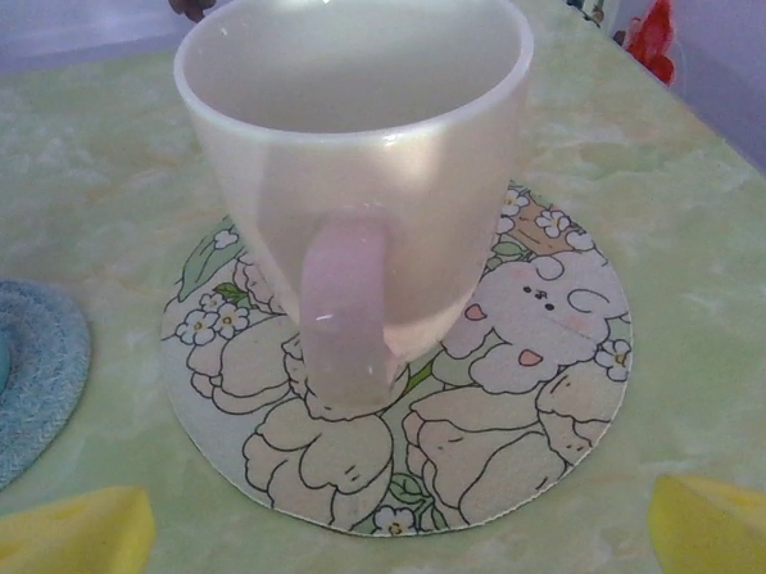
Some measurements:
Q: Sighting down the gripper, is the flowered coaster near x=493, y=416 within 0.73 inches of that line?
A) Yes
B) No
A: B
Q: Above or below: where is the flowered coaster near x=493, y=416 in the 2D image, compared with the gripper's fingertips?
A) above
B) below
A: A
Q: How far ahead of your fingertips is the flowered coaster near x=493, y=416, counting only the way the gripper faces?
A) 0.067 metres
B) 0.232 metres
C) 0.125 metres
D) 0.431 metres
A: A
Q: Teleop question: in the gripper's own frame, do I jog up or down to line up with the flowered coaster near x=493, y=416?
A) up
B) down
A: B
